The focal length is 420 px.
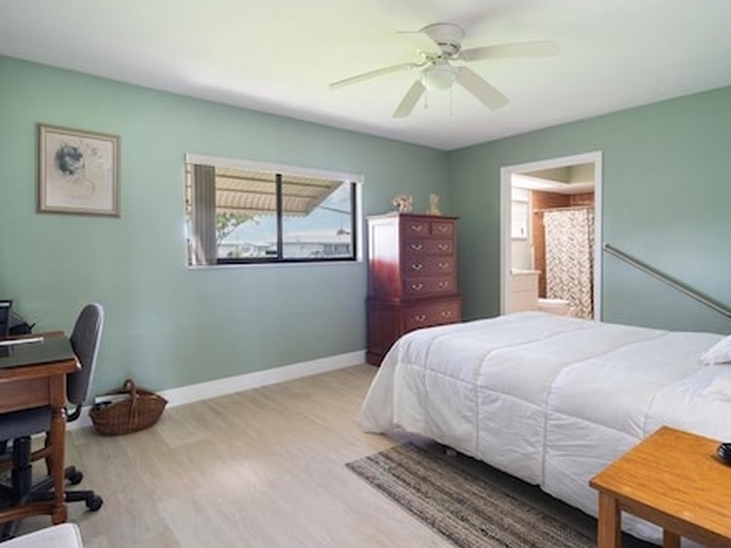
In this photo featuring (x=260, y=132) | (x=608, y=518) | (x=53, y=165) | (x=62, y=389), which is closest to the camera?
(x=608, y=518)

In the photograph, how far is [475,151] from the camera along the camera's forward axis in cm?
492

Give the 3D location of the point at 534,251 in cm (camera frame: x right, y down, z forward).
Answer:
(273, -39, 697)

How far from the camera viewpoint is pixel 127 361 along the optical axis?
3006mm

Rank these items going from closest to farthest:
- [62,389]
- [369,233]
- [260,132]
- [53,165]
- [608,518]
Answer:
[608,518], [62,389], [53,165], [260,132], [369,233]

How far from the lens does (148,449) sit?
8.36ft

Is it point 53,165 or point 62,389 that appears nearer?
point 62,389

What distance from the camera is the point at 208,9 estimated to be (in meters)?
2.02

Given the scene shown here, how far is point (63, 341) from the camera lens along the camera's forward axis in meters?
2.13

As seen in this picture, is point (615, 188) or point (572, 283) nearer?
point (615, 188)

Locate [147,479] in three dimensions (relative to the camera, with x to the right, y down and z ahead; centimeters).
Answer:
(-115, 107, 223)

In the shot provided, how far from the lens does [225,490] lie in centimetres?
214

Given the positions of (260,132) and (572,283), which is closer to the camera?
(260,132)

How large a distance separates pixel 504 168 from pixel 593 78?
5.37 ft

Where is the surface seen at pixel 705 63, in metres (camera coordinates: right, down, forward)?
(2.22, -1.39, 2.79)

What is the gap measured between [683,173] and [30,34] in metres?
4.61

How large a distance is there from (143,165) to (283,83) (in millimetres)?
1191

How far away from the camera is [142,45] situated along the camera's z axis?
2.38m

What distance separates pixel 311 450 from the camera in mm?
2558

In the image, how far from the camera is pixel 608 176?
387 centimetres

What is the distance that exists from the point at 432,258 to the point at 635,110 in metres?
2.18

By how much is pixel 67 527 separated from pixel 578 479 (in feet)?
5.89

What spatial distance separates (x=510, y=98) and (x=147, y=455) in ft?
11.8
